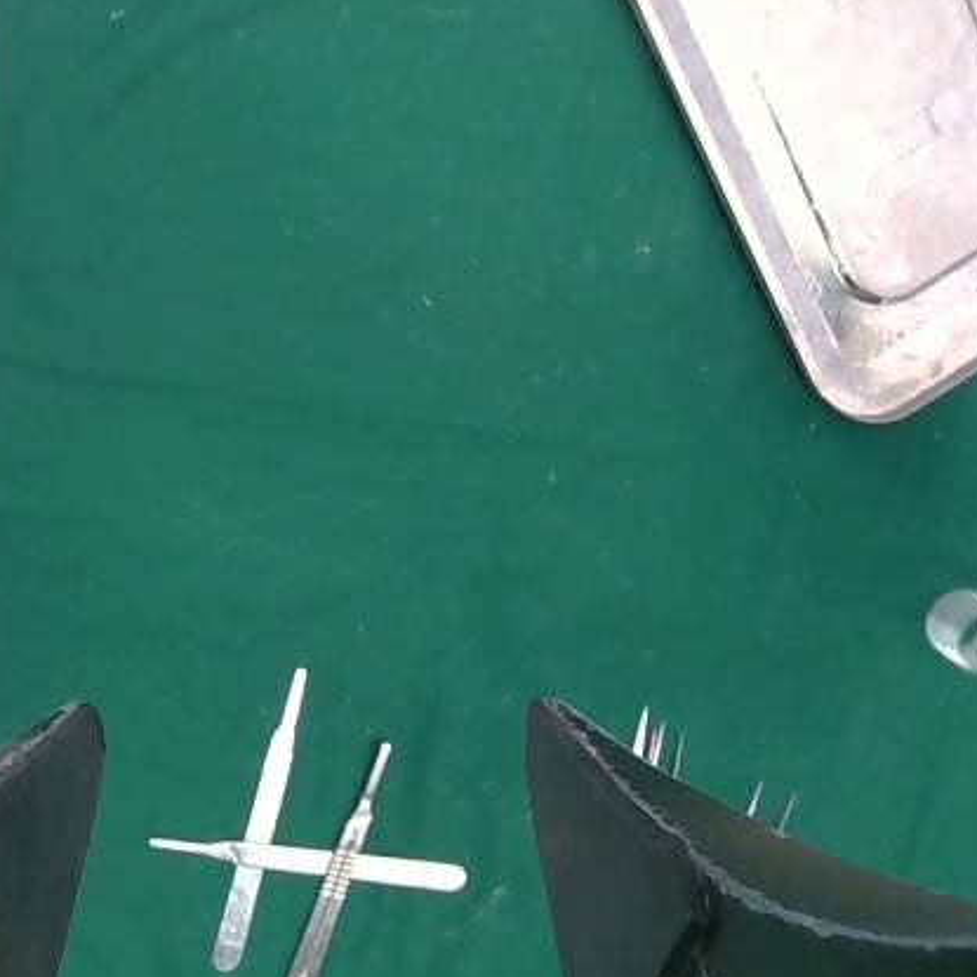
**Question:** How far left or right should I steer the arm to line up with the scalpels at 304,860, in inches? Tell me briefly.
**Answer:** Roughly 0.6 in to the left.

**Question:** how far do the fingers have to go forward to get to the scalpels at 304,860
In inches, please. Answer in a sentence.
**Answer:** The scalpels at 304,860 are 2.8 in ahead.

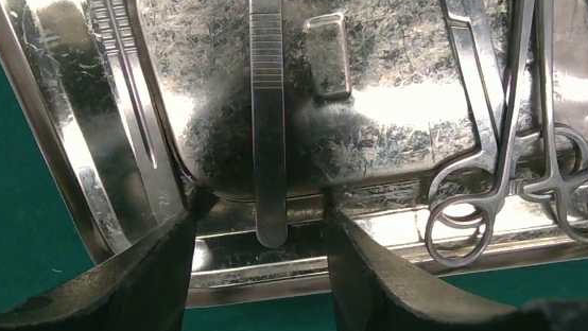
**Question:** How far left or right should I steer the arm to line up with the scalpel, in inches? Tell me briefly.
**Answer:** Roughly 0.1 in to the right.

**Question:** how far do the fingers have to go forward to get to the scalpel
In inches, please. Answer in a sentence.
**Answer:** The scalpel is 1.0 in ahead.

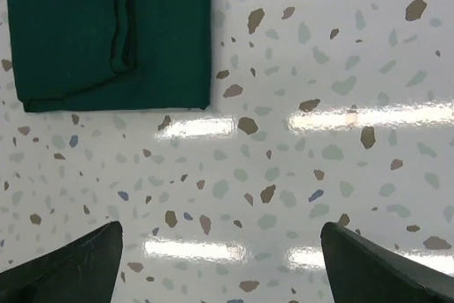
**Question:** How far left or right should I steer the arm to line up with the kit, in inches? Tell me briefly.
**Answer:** Roughly 4.9 in to the left.

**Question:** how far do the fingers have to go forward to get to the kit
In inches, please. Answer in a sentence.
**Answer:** The kit is 10.9 in ahead.

